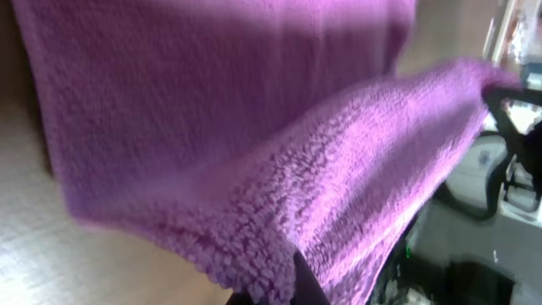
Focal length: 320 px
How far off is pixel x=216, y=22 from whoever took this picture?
It's 5.3 inches away.

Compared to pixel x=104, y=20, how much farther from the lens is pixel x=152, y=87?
Approximately 0.8 inches.

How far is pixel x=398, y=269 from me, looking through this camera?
19.0 inches.

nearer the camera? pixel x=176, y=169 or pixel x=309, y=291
pixel x=309, y=291

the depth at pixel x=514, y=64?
Estimated at 44.3 inches.

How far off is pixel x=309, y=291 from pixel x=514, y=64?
Close to 55.9 inches.

